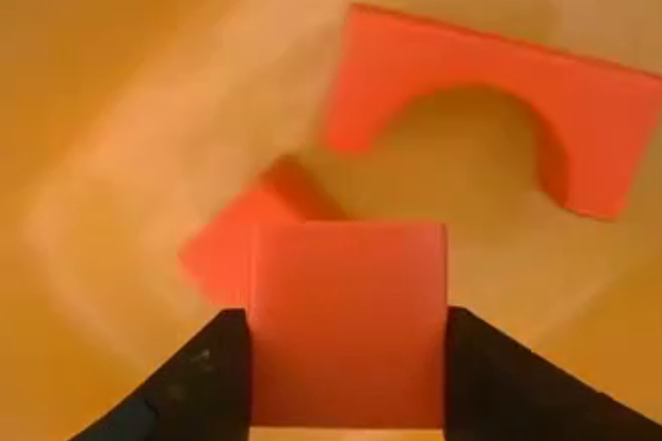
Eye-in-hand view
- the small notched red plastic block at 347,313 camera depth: 10.2 centimeters
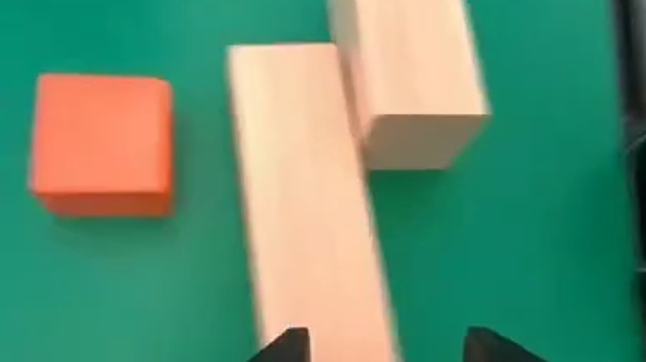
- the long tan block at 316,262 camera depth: 13.2 centimeters
